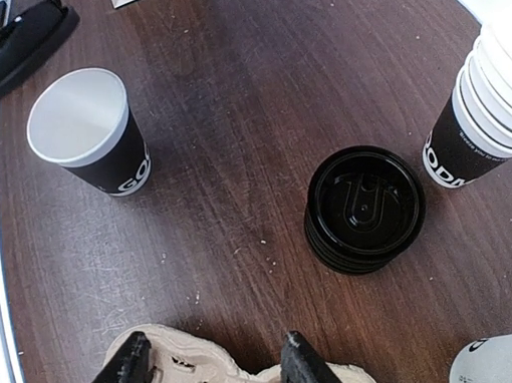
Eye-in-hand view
**Need the vertical delta between the gripper's pointing axis and the cup at x=82, y=129 in tool coordinates.**
up by 1.7 centimeters

**How far should the hand move laterally to line up with the cup at x=82, y=129?**
left by 9.7 centimeters

**Would you need to slide right to line up with the lid at x=366, y=201? (yes/no)**
yes

**how much further does the gripper need to advance to be level with the lid at x=366, y=201**
14.7 centimeters

**How far ahead of your fingertips is the cup at x=82, y=129, counting only the way the gripper faces?**
16.9 centimeters

